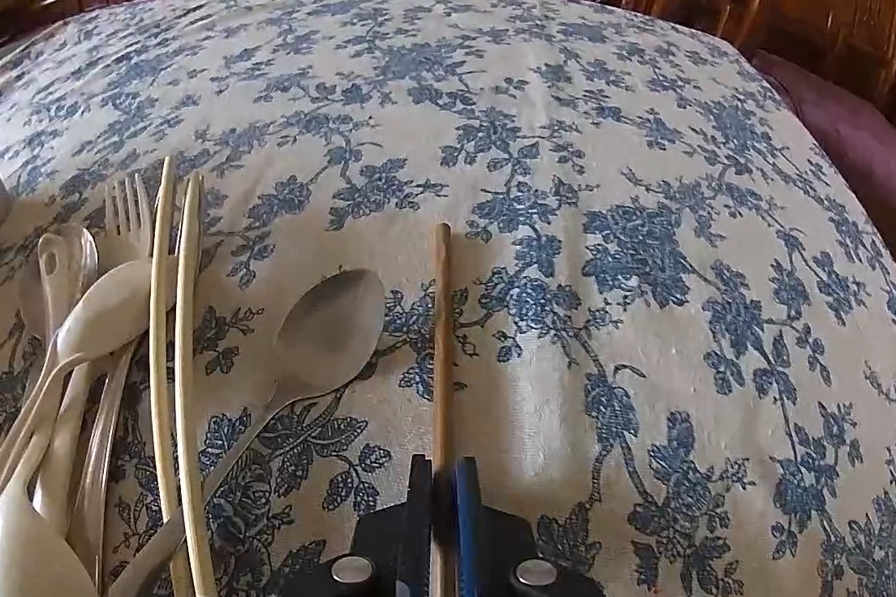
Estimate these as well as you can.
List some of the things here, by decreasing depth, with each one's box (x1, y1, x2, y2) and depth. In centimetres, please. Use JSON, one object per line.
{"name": "metal fork", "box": [67, 174, 153, 594], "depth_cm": 17.9}
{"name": "metal spoon", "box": [16, 259, 56, 341], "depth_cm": 16.5}
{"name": "metal spoon", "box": [40, 224, 98, 346], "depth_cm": 16.0}
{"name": "metal spoon", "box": [32, 223, 99, 535], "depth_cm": 10.7}

